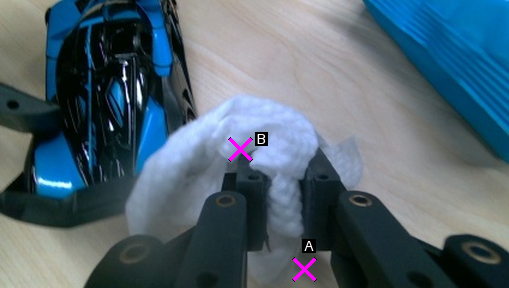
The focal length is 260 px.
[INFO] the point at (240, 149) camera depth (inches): 3
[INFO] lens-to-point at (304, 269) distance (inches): 4
